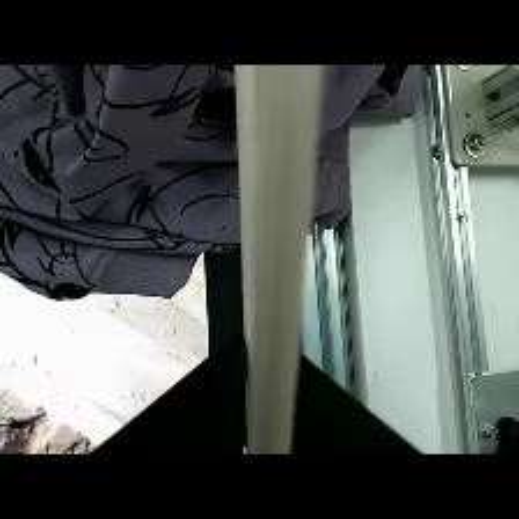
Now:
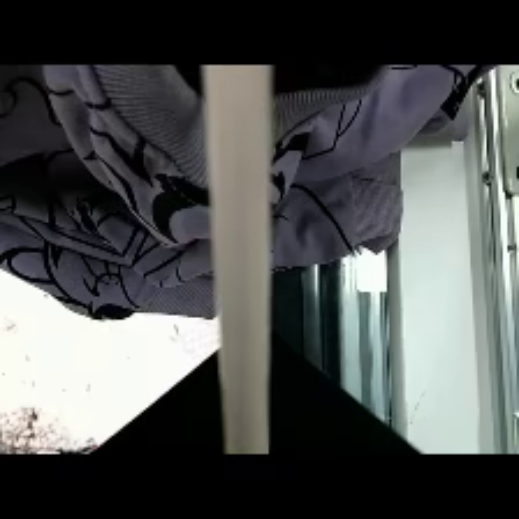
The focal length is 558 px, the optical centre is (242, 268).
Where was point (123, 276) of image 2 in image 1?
[79, 256]
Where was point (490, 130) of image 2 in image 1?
[436, 105]
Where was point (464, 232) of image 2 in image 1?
[416, 206]
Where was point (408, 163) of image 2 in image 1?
[357, 140]
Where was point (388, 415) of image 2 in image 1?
[349, 384]
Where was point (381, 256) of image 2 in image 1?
[332, 231]
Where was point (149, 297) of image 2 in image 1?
[105, 276]
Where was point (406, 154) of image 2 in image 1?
[355, 131]
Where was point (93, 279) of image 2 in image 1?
[48, 259]
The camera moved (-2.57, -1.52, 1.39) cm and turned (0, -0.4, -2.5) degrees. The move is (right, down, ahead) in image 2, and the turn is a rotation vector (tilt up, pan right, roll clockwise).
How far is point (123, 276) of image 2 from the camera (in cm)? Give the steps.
Same point in image 1: (79, 256)
Lens distortion: small
Corrected for the turn = (79, 256) rotated by (0, 0.4, 2.5) degrees = (84, 249)
Parallax in x = 84 - 123 = -39 px
Pixels from centre = 84 - 242 = -158 px
Depth = (focal length × move right - pixels from centre × move ahead) / parallax = (558 × (-2.57) - (-158) × 1.39) / (-39) = (-1434.06 - (-219.62)) / (-39) = -1214.44 / (-39) = 31.1 cm
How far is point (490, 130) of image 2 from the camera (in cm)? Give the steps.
Same point in image 1: (436, 105)
Lens distortion: small
Corrected for the turn = (436, 105) rotated by (0, 0.4, 2.5) degrees = (447, 113)
Parallax in x = 447 - 490 = -43 px
Pixels from centre = 447 - 242 = 205 px
Depth = (focal length × move right - pixels from centre × move ahead) / parallax = (558 × (-2.57) - 205 × 1.39) / (-43) = (-1434.06 - 284.95) / (-43) = -1719.01 / (-43) = 40.0 cm
